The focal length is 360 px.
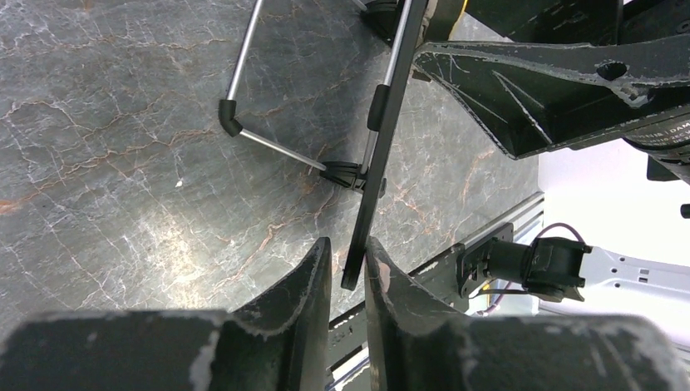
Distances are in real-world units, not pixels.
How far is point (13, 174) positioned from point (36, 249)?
0.040 metres

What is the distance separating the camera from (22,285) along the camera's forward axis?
0.608 feet

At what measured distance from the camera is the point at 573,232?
0.766 m

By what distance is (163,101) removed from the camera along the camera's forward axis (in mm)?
223

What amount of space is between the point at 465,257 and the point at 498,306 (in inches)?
7.69

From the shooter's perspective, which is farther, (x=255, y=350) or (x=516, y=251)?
(x=516, y=251)

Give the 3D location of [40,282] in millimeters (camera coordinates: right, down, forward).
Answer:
(-160, 46, 190)

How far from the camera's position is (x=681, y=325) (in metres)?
0.620

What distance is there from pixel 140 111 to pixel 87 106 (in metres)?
0.026

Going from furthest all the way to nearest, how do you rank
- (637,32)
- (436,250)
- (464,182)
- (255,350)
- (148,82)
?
(464,182) > (436,250) > (148,82) > (637,32) > (255,350)

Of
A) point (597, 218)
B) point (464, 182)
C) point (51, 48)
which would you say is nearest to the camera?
point (51, 48)

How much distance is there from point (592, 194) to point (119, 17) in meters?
0.829

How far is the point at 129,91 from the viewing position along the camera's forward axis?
210 mm

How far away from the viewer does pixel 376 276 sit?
0.097 metres

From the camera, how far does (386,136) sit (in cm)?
12.3

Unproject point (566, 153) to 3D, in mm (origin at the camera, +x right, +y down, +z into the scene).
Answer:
(462, -88, 735)

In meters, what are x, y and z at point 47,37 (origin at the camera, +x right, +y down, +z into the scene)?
(-0.150, -0.080, 0.183)

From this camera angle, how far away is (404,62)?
0.121 metres

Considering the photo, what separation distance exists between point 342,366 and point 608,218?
0.658 meters

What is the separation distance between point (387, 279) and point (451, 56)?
0.113 meters

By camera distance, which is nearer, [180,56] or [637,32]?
[637,32]

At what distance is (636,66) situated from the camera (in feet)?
0.429

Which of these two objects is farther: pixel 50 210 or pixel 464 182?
pixel 464 182
